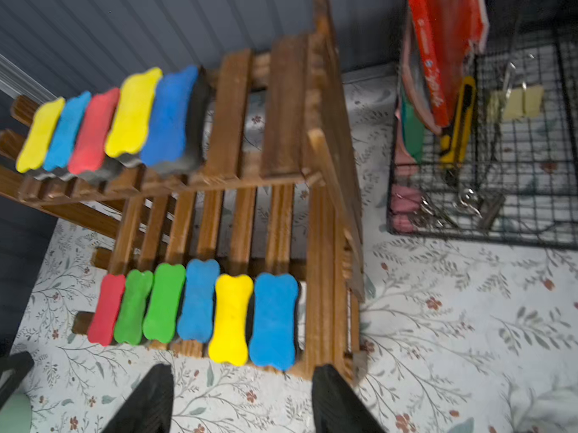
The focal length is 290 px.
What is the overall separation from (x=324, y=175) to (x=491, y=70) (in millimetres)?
419

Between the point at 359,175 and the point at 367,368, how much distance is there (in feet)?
0.81

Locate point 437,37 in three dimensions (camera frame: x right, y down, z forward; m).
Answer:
(0.151, -0.174, 0.326)

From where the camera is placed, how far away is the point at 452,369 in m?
0.35

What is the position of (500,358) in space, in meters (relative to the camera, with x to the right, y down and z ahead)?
(0.220, 0.140, 0.342)

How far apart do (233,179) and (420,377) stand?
0.31 meters

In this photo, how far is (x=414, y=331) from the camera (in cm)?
36.8

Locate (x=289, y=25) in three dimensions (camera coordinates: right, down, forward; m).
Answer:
(-0.001, -0.278, 0.450)

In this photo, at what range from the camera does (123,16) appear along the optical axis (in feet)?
1.44

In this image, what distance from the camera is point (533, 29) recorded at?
18.18 inches

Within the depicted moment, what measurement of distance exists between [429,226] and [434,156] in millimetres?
96

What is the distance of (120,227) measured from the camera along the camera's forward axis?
0.35 m

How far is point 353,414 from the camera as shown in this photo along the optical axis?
2.87 inches

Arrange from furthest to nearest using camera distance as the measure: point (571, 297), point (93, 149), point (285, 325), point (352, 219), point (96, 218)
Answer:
point (571, 297) → point (96, 218) → point (352, 219) → point (285, 325) → point (93, 149)

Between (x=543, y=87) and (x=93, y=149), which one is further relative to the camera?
(x=543, y=87)

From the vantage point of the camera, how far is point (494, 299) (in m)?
0.36

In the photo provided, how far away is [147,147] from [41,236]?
0.69m

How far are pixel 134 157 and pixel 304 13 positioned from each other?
36.7cm

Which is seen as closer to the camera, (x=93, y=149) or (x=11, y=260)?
(x=93, y=149)

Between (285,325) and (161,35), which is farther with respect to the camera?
(161,35)

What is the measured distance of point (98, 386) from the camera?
1.466 feet

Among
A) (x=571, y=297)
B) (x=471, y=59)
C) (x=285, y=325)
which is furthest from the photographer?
(x=471, y=59)

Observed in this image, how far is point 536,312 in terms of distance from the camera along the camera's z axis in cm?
34.9
